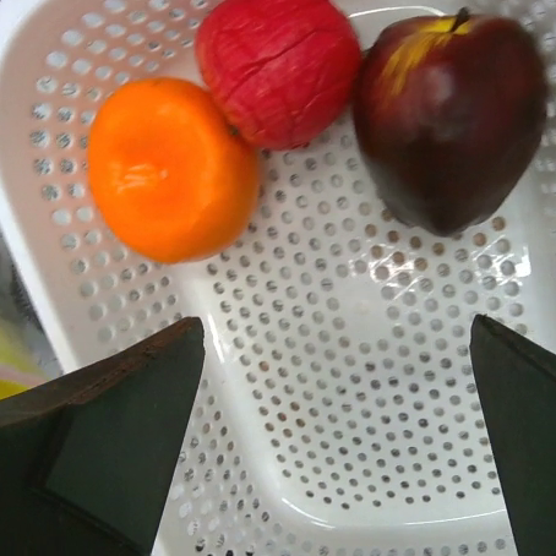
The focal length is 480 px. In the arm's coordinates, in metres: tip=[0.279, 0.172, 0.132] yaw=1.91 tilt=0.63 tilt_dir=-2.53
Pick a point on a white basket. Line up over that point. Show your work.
White basket: at (336, 440)
Spot straight below the gripper: (381, 247)
Offset right in the picture ≈ -0.026 m
Offset up in the picture ≈ -0.125 m
Picture right, in the arm's axes = (cos(yaw), sin(yaw)) = (cos(1.91), sin(1.91)) = (-0.333, 0.943)
Picture up, in the arm's axes = (-sin(yaw), cos(yaw)) = (-0.943, -0.333)
Move = offset right × picture right + offset up × picture up = -0.026 × (-0.333, 0.943) + (-0.125) × (-0.943, -0.333) = (0.127, 0.017) m
Goal = tip + move = (0.279, 0.172) + (0.127, 0.017) = (0.406, 0.189) m
Length of the move = √(0.127² + 0.017²) = 0.128 m
Lined up before moving (within 0.02 m)? 0.128 ≥ 0.02, so no
